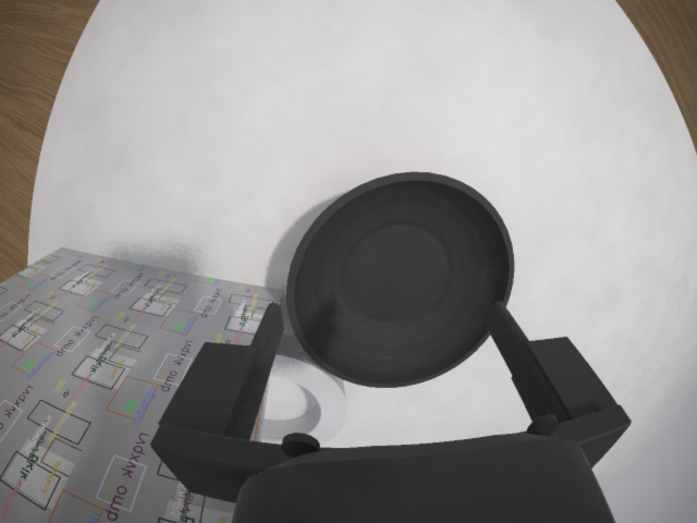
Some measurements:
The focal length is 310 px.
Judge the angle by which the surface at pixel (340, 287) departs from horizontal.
Approx. 26 degrees.
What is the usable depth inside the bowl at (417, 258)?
Approx. 0.029 m.
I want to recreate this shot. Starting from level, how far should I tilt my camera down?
Approx. 68 degrees.
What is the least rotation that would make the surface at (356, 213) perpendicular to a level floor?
Approx. 51 degrees.
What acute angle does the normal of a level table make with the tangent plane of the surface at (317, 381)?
Approx. 90 degrees.
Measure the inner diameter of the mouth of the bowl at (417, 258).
Approx. 0.128 m.
